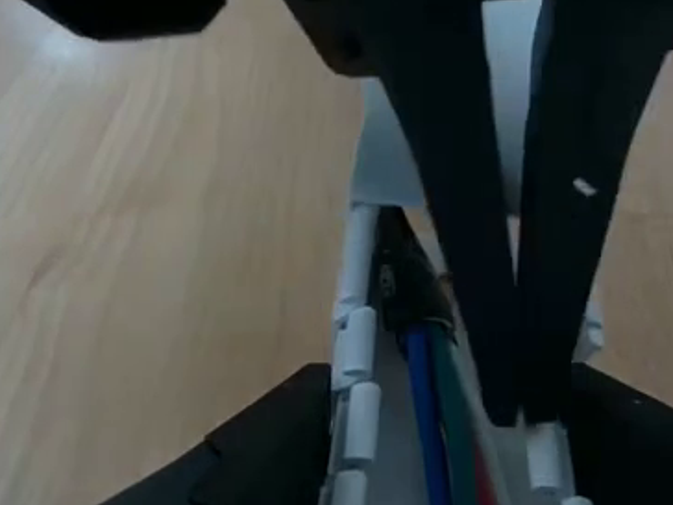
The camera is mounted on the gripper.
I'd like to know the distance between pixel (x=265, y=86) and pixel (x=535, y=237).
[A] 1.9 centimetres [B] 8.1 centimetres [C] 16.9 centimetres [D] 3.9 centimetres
[C] 16.9 centimetres
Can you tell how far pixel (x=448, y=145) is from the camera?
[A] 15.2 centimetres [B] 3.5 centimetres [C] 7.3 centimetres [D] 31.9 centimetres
[C] 7.3 centimetres
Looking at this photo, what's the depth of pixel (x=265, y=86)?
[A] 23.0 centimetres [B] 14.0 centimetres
[A] 23.0 centimetres
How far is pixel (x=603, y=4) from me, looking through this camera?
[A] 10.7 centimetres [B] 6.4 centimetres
[B] 6.4 centimetres
